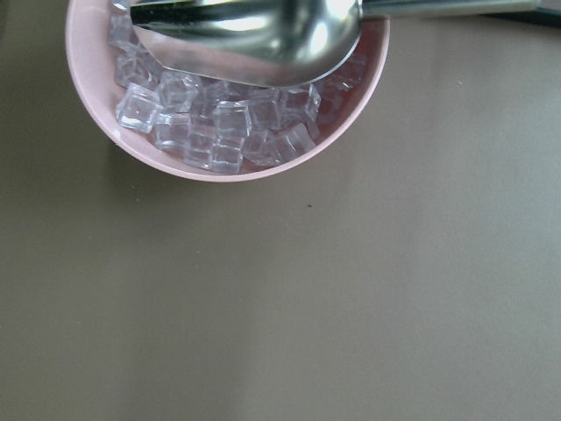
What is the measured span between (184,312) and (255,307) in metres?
0.057

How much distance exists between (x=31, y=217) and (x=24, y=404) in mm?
149

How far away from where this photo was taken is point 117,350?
1.062 ft

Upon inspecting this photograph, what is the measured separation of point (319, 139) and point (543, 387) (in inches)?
10.37

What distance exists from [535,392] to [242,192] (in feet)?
0.920

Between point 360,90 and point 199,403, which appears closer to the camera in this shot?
point 360,90

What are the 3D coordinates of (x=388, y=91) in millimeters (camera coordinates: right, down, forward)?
(91, -100, 345)

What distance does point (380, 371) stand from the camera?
31.9cm

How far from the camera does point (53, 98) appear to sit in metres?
0.348

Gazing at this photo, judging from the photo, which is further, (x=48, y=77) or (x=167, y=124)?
(x=48, y=77)

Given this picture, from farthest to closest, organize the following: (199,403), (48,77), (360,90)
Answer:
(48,77), (199,403), (360,90)

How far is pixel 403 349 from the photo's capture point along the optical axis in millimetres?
321

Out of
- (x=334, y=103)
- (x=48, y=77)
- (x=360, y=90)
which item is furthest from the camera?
(x=48, y=77)

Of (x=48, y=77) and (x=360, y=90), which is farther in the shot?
(x=48, y=77)

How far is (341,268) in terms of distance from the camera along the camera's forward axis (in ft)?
1.079

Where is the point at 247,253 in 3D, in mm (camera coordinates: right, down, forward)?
(-28, 36, 331)

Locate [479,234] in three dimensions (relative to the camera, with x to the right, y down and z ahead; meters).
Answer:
(0.161, 0.021, 0.330)

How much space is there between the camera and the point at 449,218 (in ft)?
1.089

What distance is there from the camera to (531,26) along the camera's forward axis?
13.78 inches

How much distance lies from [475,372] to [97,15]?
1.256ft

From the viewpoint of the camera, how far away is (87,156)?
13.47 inches

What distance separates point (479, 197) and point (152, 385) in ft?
1.000

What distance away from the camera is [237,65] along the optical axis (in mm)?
254
